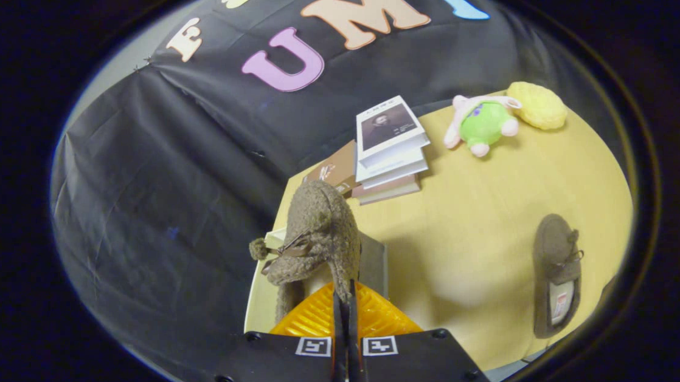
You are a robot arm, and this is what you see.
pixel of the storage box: (373, 260)
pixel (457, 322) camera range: 215 mm
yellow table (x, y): (476, 224)
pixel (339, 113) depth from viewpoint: 781 mm
